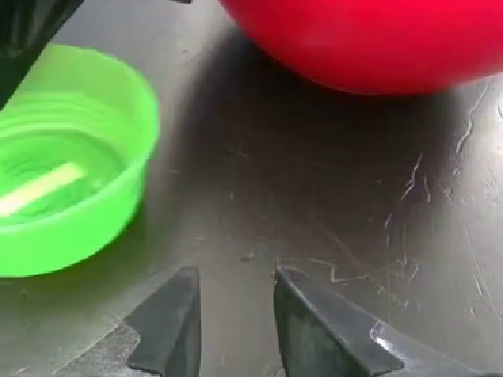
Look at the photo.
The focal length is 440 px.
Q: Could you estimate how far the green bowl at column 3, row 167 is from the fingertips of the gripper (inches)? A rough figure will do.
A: 6
